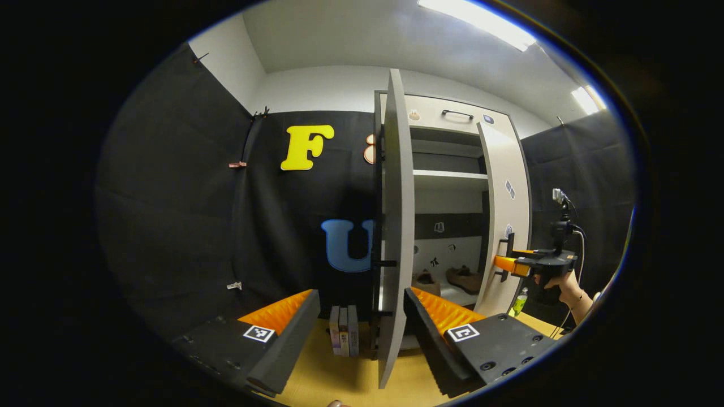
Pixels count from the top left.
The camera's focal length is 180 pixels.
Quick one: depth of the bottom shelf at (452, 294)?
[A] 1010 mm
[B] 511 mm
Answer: B
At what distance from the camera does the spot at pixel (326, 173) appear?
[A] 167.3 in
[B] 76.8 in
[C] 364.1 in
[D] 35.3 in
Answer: D
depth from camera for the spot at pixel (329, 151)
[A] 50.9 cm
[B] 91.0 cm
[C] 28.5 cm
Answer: B
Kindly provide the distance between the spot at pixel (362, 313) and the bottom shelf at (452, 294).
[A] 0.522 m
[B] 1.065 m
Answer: A
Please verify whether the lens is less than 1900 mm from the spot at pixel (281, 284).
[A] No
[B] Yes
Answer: B
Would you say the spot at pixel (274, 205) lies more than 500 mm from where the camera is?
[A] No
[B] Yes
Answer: B
